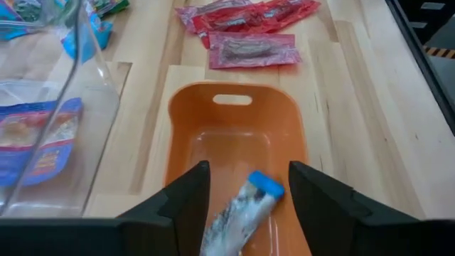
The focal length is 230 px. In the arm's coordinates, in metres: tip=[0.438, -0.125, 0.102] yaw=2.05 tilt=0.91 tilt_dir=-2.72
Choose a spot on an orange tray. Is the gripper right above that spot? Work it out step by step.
Orange tray: pixel (236, 132)
Where the gripper would land: (235, 211)
Error right in the image ≈ 0.003 m
Error up in the image ≈ 0.077 m
Image right, in the arm's axes = (cos(yaw), sin(yaw)) = (cos(2.05), sin(2.05)) = (-0.461, 0.887)
Image up, in the arm's axes = (-sin(yaw), cos(yaw)) = (-0.887, -0.461)
Move = error right × image right + error up × image up = 0.003 × (-0.461, 0.887) + 0.077 × (-0.887, -0.461) = (-0.070, -0.033) m
Target = tip + move = (0.438, -0.125) + (-0.070, -0.033) = (0.368, -0.158) m
Length of the move = √((-0.070)² + (-0.033)²) = 0.077 m
Lined up (within 0.02 m)? 0.077 ≥ 0.02, so no
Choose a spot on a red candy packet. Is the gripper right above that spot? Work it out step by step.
Red candy packet: pixel (245, 50)
Where the gripper would land: (235, 211)
Error right in the image ≈ 0.016 m
Error up in the image ≈ 0.192 m
Image right, in the arm's axes = (cos(yaw), sin(yaw)) = (cos(2.05), sin(2.05)) = (-0.461, 0.887)
Image up, in the arm's axes = (-sin(yaw), cos(yaw)) = (-0.887, -0.461)
Move = error right × image right + error up × image up = 0.016 × (-0.461, 0.887) + 0.192 × (-0.887, -0.461) = (-0.178, -0.074) m
Target = tip + move = (0.438, -0.125) + (-0.178, -0.074) = (0.260, -0.199) m
Length of the move = √((-0.178)² + (-0.074)²) = 0.193 m
Lined up (within 0.02 m)? 0.193 ≥ 0.02, so no
